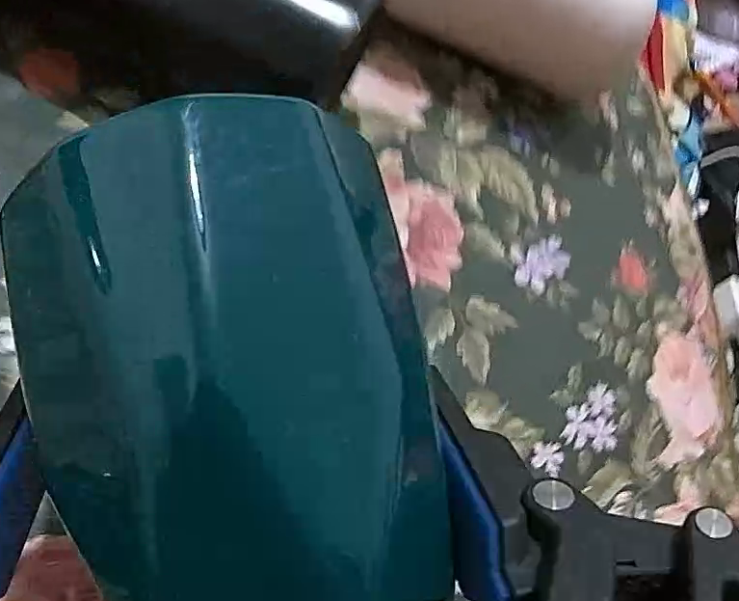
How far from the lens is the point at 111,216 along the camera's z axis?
71 mm

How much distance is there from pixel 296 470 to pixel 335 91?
128 millimetres

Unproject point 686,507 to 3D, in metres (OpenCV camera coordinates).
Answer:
(0.127, 0.082, 0.197)

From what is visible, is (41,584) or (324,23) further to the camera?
(324,23)

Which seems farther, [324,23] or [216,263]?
[324,23]

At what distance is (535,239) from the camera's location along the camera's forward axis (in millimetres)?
222

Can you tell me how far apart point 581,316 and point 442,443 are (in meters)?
0.140

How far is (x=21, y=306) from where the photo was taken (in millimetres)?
76

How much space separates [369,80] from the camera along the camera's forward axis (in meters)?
0.227

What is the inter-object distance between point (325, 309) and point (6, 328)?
11.4cm

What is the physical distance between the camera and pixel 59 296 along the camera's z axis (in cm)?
7.2

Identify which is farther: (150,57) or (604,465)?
(604,465)

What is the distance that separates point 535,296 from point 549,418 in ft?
0.146

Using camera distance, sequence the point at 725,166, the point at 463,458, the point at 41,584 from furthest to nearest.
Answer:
1. the point at 725,166
2. the point at 41,584
3. the point at 463,458

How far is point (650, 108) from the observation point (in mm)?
386

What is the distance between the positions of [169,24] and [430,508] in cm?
14.3

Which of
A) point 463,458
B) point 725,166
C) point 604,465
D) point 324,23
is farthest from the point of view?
point 725,166

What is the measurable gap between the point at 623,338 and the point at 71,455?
0.665 feet

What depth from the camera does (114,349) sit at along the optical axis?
0.068 meters

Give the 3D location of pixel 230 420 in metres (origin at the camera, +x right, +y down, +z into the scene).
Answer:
(-0.016, 0.014, 0.067)

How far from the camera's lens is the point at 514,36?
0.221m

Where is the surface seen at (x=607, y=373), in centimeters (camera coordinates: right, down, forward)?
(9.0, 2.9, 20.8)

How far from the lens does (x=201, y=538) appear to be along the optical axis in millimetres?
67
